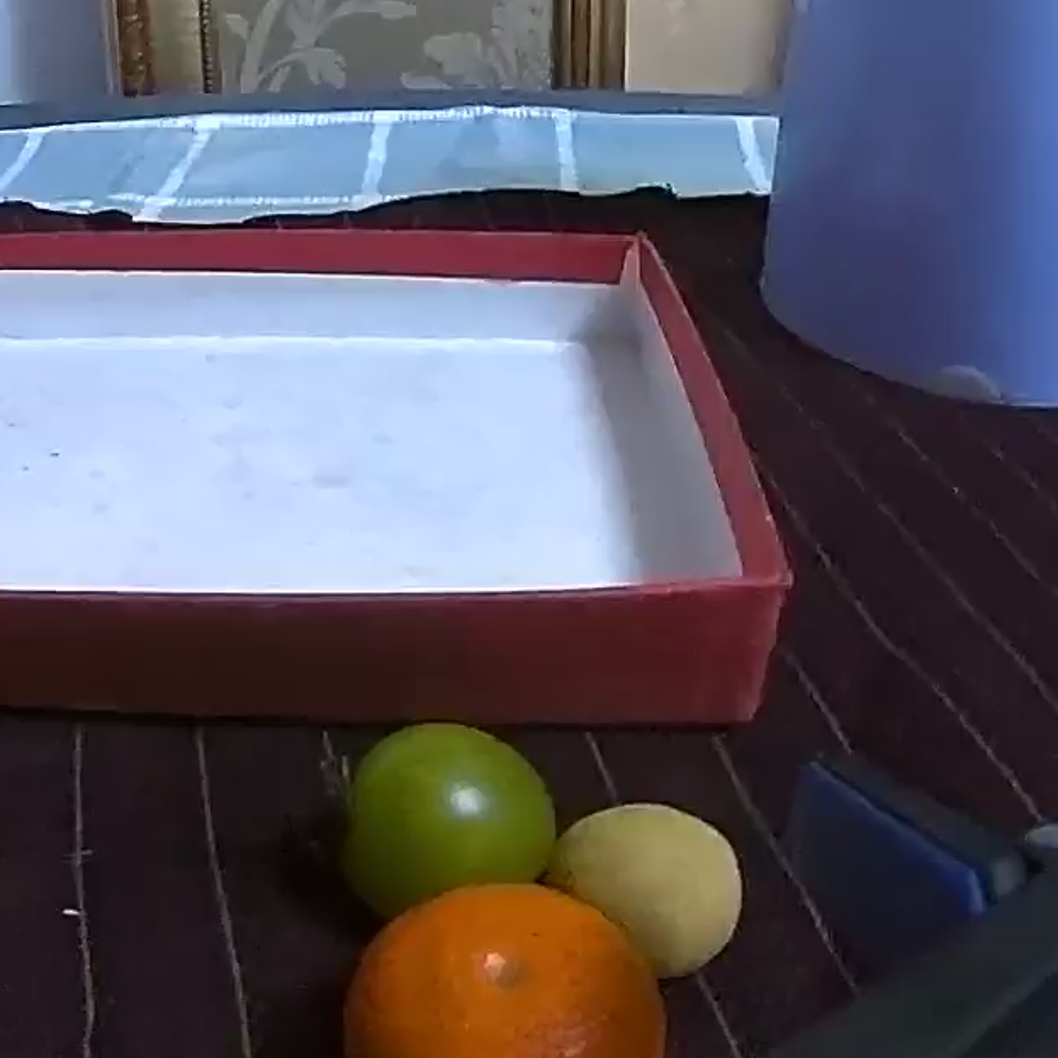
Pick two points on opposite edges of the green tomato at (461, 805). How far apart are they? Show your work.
True span ≈ 3.2 cm
Endpoints: (345, 835), (544, 785)
Apparent span = sqrt((544 - 345)^2 + (835 - 785)^2) = 205 px
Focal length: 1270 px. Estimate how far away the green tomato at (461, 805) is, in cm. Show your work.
Depth = focal length * true span / apparent span = 1270 * 3.2 / 205 = 19.8 cm
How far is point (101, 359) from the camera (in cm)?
39.1
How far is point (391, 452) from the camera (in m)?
0.33
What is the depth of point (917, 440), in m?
0.34
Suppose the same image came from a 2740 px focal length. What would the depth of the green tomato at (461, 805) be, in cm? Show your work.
Depth = focal length * true span / apparent span = 2740 * 3.2 / 205 = 42.8 cm
